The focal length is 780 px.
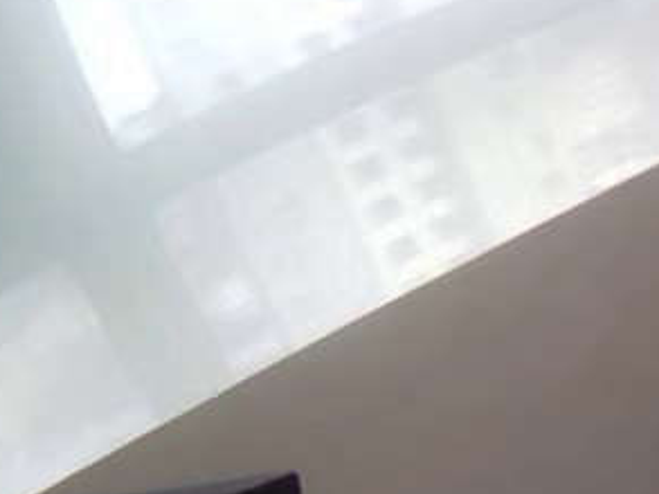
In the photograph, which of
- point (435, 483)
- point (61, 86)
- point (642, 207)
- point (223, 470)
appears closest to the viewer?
point (435, 483)

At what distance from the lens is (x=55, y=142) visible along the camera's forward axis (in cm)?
64.2

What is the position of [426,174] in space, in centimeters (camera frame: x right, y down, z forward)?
(8.7, -6.7, 70.4)

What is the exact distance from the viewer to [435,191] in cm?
70.9

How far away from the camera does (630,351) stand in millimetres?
350

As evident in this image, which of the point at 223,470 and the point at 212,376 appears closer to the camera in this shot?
the point at 223,470

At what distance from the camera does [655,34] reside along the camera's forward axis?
2.346 feet

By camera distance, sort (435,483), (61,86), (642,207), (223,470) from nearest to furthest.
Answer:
1. (435,483)
2. (223,470)
3. (642,207)
4. (61,86)

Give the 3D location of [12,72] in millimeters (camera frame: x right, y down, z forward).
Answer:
(-281, -150, 625)

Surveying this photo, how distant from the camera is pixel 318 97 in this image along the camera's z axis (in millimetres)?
675

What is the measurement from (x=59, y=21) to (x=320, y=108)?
0.246 meters

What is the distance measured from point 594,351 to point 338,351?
0.635 ft

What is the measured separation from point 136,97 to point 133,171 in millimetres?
63

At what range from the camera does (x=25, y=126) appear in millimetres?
635

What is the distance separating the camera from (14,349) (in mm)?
665

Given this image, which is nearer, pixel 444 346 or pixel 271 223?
pixel 444 346

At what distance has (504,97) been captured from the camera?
703 millimetres

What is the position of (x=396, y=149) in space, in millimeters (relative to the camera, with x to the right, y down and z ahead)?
(59, -88, 696)

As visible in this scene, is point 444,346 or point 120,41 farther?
point 120,41

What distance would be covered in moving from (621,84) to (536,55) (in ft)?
0.320

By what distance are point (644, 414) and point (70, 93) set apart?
53.2 centimetres

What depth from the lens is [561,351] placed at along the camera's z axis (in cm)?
38.1

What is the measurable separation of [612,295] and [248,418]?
9.24 inches
